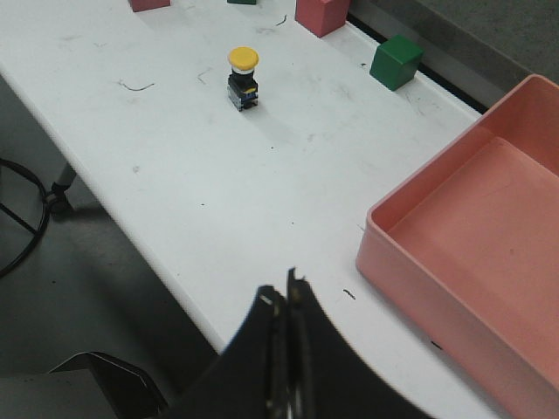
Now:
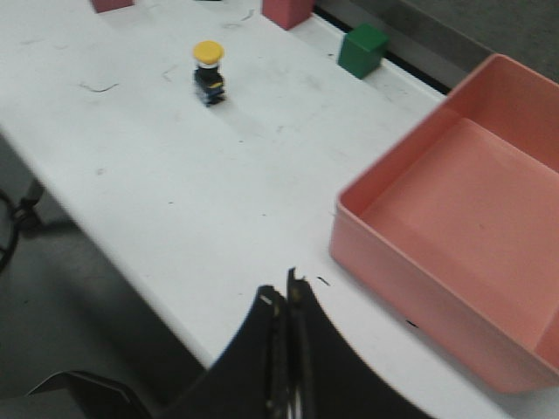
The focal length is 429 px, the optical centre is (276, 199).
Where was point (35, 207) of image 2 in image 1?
[65, 192]
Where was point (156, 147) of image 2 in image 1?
[190, 149]
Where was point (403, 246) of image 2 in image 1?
[427, 263]
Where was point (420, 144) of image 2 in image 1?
[450, 162]
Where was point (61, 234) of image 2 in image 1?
[89, 220]
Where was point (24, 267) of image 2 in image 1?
[52, 249]
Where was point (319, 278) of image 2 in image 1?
[345, 290]
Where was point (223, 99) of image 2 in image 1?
[256, 104]
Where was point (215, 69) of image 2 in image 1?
[250, 75]
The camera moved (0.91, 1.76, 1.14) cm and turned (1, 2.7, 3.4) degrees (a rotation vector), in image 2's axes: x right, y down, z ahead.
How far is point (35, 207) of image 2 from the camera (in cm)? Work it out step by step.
Match in image 1: (65, 192)
Lens distortion: small
Corrected for the turn = (65, 192) rotated by (-1, -2.7, -3.4) degrees = (39, 213)
Parallax in y = 213 - 207 = 6 px, too small to triangulate
Depth ≈ 137.2 cm
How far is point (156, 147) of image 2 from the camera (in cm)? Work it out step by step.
Match in image 1: (190, 149)
Lens distortion: small
Corrected for the turn = (190, 149) rotated by (-1, -2.7, -3.4) degrees = (166, 162)
Parallax in y = 162 - 147 = 15 px
Pixels from centre = 162 - 199 = -37 px
Depth = (focal length · move down - pixels from centre · move ahead) / parallax = (429 · 1.76 - (-37) · 1.14) / 15 = (755.04 - (-42.18)) / 15 = 797.22 / 15 = 53.1 cm
